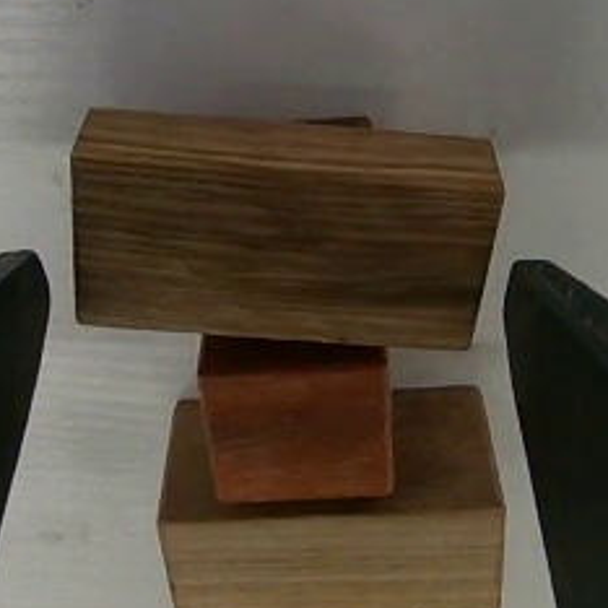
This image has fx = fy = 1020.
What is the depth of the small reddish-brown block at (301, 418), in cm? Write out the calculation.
Physical span ~ 2.9 cm
Edge pixels: (207, 422), (392, 416)
Span in pixels = sqrt((392 - 207)**2 + (422 - 416)**2) = 185 px
Distance = focal length * physical span / span in pixels = 1020 * 2.9 / 185 = 16.0 cm
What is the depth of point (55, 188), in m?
0.17
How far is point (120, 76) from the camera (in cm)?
16.1
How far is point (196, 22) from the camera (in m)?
0.16
